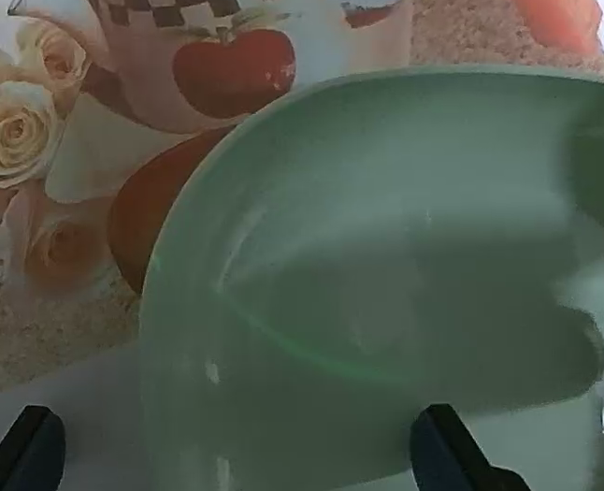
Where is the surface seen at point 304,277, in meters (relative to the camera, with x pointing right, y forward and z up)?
(0.001, 0.124, -0.007)

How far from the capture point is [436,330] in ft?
0.430

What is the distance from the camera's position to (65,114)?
0.114 metres

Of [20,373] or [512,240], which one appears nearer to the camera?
[20,373]

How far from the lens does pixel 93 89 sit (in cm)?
11.6

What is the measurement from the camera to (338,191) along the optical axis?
0.408 ft

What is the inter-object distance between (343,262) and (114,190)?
5.2 centimetres

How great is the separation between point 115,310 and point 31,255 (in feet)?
0.072

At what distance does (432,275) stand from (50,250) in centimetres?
8.6

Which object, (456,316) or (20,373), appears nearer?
(20,373)

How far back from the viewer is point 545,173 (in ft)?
0.441

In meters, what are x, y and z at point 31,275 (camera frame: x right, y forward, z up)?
(-0.057, 0.112, -0.006)

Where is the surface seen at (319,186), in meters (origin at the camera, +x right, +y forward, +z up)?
(0.004, 0.123, 0.013)

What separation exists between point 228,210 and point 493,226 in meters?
0.064

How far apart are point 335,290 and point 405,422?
0.035 meters

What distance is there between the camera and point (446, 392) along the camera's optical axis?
130mm

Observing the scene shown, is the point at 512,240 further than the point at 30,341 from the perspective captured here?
Yes

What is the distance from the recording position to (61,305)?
0.113 metres

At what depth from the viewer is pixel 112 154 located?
0.380 feet

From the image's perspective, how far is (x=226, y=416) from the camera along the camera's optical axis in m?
0.118

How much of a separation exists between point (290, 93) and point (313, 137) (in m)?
0.011
